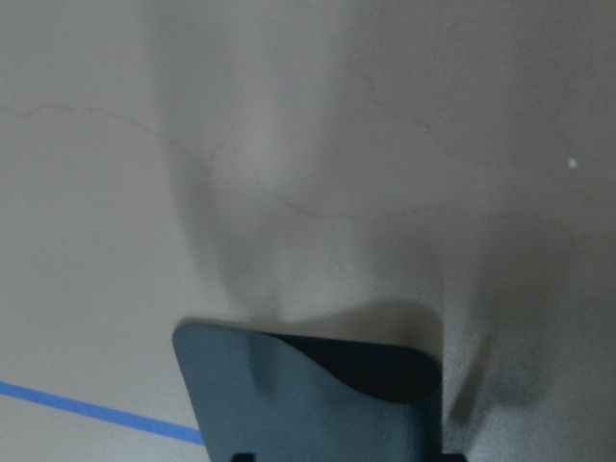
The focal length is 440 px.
**If I'm looking through this camera, how far away is the point at (577, 104)?
(A) 9.6 centimetres
(B) 17.6 centimetres**
(A) 9.6 centimetres

**If I'm looking through this camera, how far away is the point at (20, 17)?
(A) 25.4 centimetres
(B) 12.9 centimetres
(C) 6.5 centimetres
(D) 3.3 centimetres**
(B) 12.9 centimetres

**If I'm looking through this camera, how far away is the point at (94, 116)?
(A) 13.6 centimetres
(B) 27.2 centimetres**
(A) 13.6 centimetres

**If I'm looking through this camera, how far away is the point at (126, 89)?
(A) 5.2 centimetres
(B) 12.8 centimetres
(C) 8.2 centimetres**
(B) 12.8 centimetres

**If I'm looking through this camera, how far away is the point at (178, 442)?
(A) 42.5 centimetres
(B) 29.2 centimetres
(C) 20.0 centimetres**
(C) 20.0 centimetres

**If I'm looking through this camera, how far away is the point at (595, 346)?
(A) 11.9 centimetres
(B) 7.0 centimetres**
(A) 11.9 centimetres

**What distance separates the point at (266, 99) from the camera?
(A) 16.9 centimetres
(B) 11.7 centimetres**
(B) 11.7 centimetres

